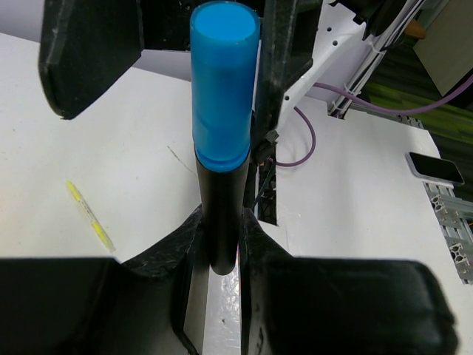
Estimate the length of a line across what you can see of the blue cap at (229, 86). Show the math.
True span ~ 1.4 cm
Edge pixels: (192, 86), (253, 86)
Span in the image = 253 - 192 = 61 px
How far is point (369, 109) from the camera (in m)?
0.818
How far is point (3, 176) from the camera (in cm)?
44.6
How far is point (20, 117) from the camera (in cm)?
51.4
